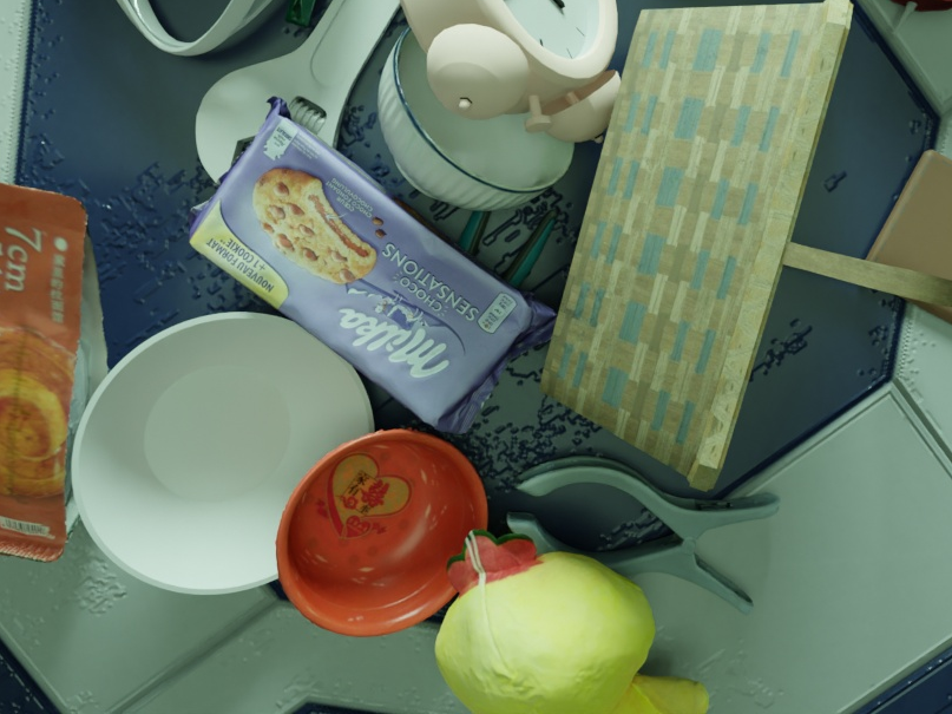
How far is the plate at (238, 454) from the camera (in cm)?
64.2
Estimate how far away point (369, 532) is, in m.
0.62
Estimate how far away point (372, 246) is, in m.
0.59
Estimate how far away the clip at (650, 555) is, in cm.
66.3
